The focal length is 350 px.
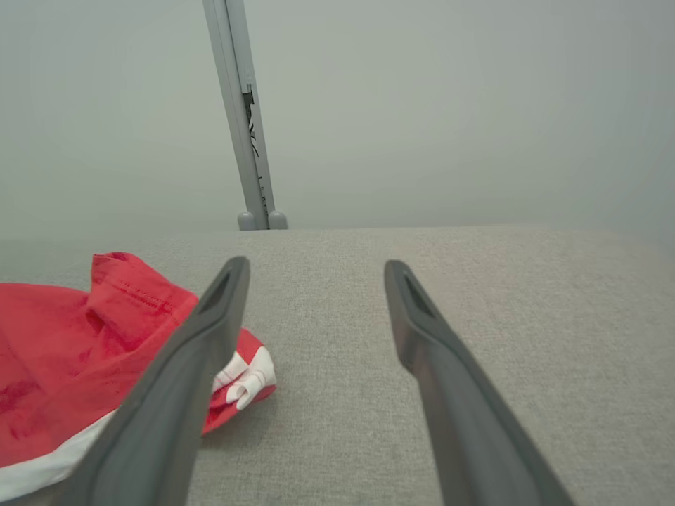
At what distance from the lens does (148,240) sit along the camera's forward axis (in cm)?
43.7

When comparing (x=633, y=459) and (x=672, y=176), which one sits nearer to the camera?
(x=633, y=459)

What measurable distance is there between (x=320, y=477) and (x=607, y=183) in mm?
749

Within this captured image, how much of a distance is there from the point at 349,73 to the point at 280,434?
0.563 meters

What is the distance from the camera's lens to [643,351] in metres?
0.257

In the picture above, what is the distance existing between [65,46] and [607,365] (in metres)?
0.880

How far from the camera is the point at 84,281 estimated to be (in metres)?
0.353

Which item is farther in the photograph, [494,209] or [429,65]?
[494,209]

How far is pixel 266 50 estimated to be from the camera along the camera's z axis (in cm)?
56.8

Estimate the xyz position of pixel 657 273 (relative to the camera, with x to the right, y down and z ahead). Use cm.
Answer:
(31.0, 2.0, 33.7)

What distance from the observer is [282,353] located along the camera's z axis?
10.28 inches

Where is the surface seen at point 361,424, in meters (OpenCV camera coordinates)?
(0.014, 0.107, 0.214)

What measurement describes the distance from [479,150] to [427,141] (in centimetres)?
9.8

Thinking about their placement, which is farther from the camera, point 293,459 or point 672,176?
point 672,176

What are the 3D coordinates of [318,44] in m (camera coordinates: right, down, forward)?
(-0.033, -0.346, 0.559)

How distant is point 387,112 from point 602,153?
1.316ft

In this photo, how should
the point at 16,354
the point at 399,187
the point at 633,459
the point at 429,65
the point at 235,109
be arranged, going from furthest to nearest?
the point at 399,187 → the point at 235,109 → the point at 429,65 → the point at 16,354 → the point at 633,459

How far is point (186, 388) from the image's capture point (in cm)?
6.5

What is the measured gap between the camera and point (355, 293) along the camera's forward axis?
317 millimetres

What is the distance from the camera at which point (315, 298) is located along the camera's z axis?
0.312 meters

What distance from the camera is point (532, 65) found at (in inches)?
21.95

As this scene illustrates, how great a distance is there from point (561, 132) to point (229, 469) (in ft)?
2.324

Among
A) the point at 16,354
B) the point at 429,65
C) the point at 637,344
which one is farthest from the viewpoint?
the point at 429,65
